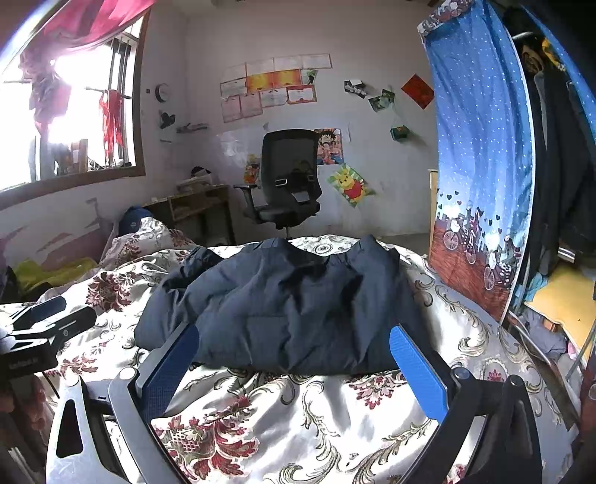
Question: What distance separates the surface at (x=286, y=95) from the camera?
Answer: 1.765 meters

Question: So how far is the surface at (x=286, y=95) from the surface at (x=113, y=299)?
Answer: 2.147 meters

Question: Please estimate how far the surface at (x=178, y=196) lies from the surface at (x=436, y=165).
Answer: 2.332 meters

